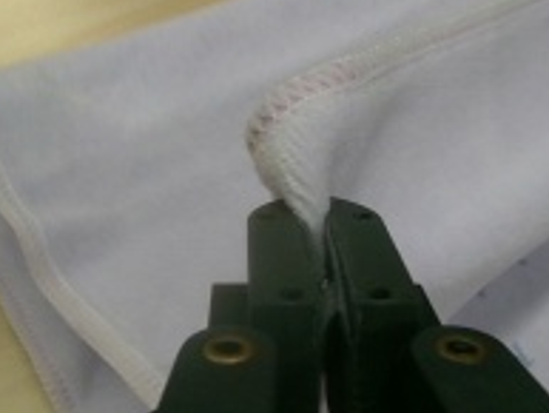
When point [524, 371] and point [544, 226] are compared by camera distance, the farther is point [544, 226].
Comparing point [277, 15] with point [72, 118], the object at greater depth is point [277, 15].
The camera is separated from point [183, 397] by 0.063 meters.
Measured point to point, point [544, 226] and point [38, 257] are 0.153 meters apart.
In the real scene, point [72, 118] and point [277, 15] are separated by 0.106 meters, point to point.
